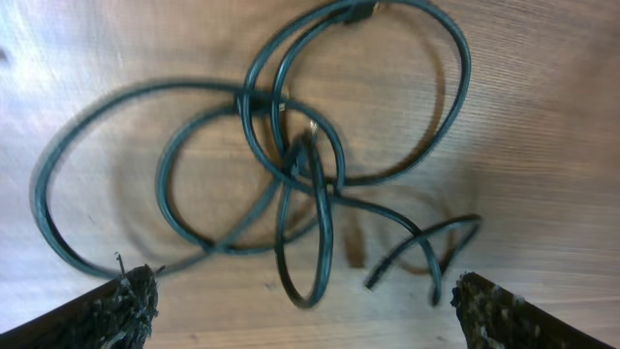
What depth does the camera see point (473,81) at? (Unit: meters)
~0.219 meters.
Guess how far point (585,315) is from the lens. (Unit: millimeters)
~309 millimeters.
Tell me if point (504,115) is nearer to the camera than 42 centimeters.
Yes.
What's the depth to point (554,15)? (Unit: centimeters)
~22.1 centimeters.
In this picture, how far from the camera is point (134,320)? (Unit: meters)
~0.083 meters.
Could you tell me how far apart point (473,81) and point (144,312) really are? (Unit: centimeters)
~23.2 centimeters.
